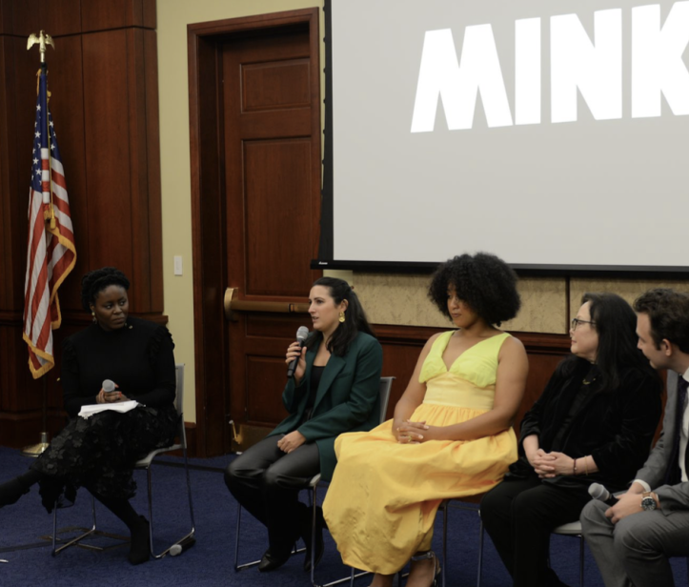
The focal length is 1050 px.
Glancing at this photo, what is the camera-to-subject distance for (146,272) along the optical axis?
21.0 ft

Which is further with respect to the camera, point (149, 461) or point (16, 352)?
point (16, 352)

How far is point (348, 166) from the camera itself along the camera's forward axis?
5.50 metres

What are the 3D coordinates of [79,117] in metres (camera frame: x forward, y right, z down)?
(6.61, -1.67, -1.11)

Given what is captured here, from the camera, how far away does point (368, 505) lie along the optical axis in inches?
142

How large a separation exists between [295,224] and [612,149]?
204 centimetres

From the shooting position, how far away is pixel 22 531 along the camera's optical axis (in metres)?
4.79

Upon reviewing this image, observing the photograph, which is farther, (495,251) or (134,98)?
(134,98)

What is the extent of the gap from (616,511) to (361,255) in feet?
8.63

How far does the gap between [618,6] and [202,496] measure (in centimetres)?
312

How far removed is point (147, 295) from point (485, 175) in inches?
94.8

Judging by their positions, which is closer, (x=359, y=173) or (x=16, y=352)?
(x=359, y=173)

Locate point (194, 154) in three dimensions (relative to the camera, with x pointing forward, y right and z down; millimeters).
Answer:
(6232, -888, -823)

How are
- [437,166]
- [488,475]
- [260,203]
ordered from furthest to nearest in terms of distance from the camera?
1. [260,203]
2. [437,166]
3. [488,475]

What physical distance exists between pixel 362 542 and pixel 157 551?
1237 millimetres

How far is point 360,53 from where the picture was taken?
17.7ft

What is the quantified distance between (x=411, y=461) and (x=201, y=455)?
3.00 meters

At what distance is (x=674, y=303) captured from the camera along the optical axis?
120 inches

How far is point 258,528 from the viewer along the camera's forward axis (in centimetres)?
480

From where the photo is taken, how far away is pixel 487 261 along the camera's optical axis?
3877 mm

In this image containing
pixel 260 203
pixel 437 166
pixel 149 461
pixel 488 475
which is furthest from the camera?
pixel 260 203

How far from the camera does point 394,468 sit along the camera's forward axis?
3587 mm

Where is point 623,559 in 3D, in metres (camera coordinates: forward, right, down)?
(3.00, 0.81, 0.77)
